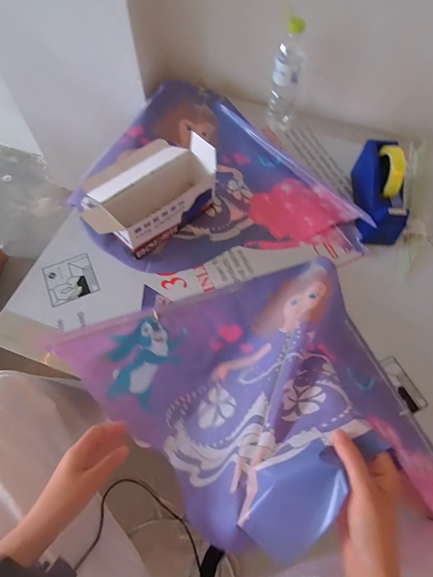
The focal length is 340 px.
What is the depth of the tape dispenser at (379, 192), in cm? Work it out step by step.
Endpoints: (377, 140), (382, 245)
Physical size ≈ 21.4 cm
Apparent size = √((382 - 377)² + (245 - 140)²) = 105 px
Distance = focal length · physical size / apparent size = 340 · 21.4 / 105 = 69.3 cm
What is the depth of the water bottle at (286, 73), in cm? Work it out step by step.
Endpoints: (296, 16), (275, 130)
Physical size ≈ 26.3 cm
Apparent size = √((296 - 275)² + (130 - 16)²) = 116 px
Distance = focal length · physical size / apparent size = 340 · 26.3 / 116 = 77.1 cm
